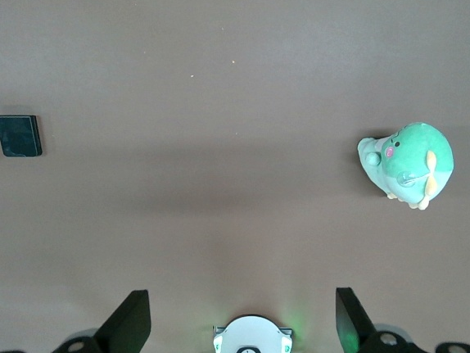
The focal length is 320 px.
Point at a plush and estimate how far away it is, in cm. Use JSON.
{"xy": [408, 163], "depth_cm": 46.4}
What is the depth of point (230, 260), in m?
0.711
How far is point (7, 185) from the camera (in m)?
0.679
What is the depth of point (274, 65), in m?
0.593
